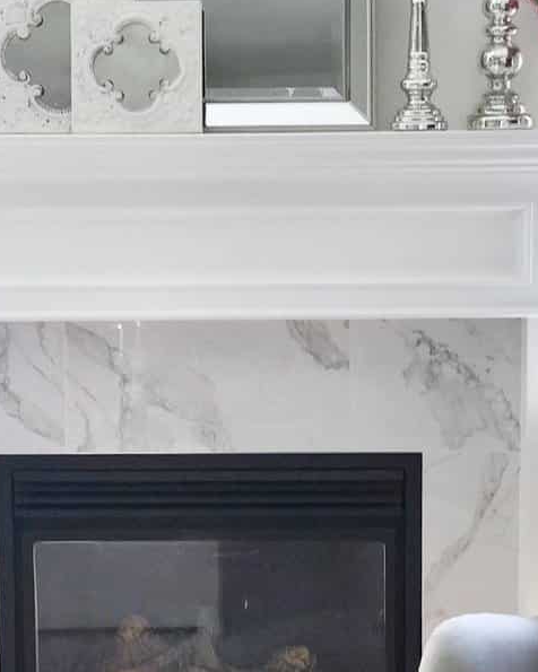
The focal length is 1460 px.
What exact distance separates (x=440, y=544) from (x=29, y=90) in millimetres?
1287

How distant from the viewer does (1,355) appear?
3155 mm

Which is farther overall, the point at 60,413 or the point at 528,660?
the point at 60,413

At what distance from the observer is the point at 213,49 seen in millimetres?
3065

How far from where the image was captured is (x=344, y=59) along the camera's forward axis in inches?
121

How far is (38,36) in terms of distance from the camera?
3.00 meters

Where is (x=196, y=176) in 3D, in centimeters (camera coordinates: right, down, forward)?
(-15, -32, 292)

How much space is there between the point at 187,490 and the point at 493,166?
0.95 m

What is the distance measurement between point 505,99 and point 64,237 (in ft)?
3.06

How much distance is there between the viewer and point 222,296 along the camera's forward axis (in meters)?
2.97

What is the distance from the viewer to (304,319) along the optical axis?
3031 mm

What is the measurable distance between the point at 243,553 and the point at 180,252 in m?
0.71

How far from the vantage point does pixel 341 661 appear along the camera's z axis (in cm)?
323

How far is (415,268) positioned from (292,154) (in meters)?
0.34

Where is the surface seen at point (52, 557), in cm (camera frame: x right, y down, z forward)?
(-48, 49, 321)

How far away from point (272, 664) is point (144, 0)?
57.7 inches

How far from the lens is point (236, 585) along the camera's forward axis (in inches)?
127

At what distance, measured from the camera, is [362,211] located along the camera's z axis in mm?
2957

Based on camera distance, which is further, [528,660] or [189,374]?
[189,374]

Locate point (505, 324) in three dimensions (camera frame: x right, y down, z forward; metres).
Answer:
(0.51, -0.02, 3.15)
